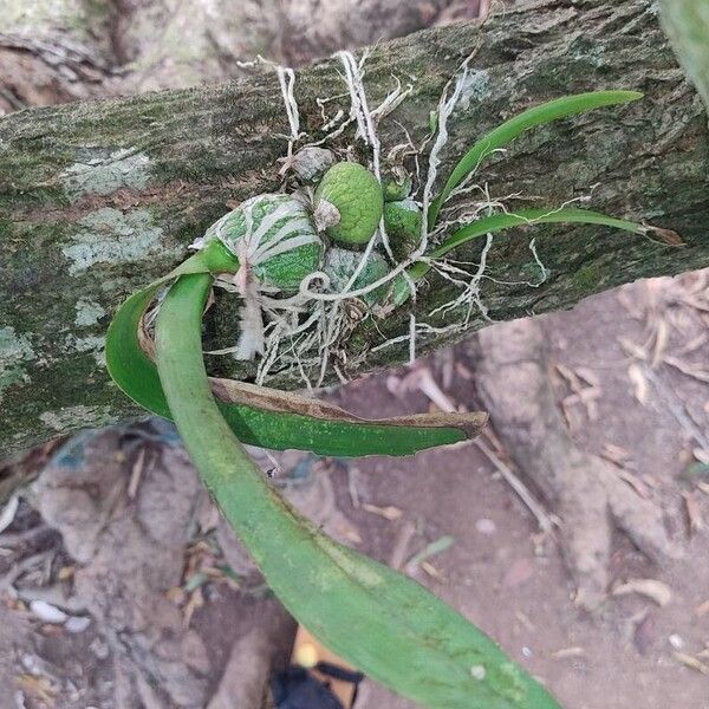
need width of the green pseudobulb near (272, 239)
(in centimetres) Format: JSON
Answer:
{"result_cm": 3.5}
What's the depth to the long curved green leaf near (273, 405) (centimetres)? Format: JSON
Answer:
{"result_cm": 37.7}
